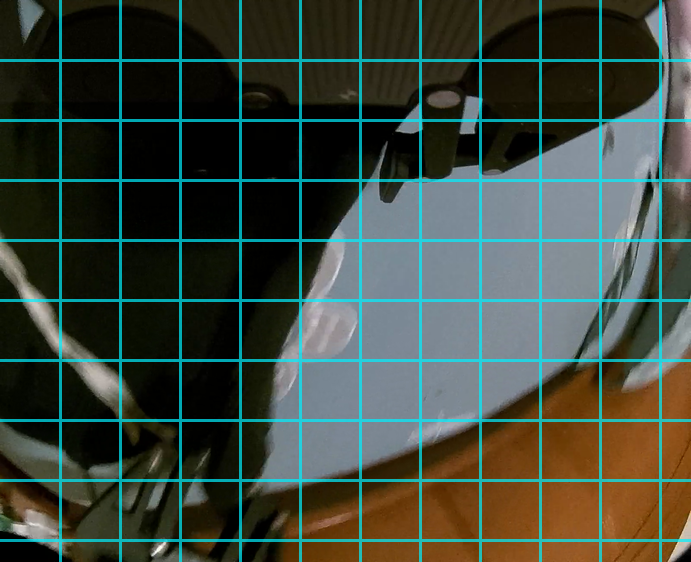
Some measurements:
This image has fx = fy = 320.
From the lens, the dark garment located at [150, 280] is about 16.5 centimetres away.
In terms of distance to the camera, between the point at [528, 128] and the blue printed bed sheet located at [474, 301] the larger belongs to the blue printed bed sheet located at [474, 301].
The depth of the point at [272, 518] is 15.9 centimetres.
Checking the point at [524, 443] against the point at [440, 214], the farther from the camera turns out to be the point at [524, 443].
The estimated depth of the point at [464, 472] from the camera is 43.3 centimetres.
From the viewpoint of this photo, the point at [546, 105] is 5.4 centimetres away.
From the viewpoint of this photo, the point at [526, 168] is 22.9 centimetres away.
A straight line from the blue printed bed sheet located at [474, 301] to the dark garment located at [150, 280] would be 27.3 centimetres long.
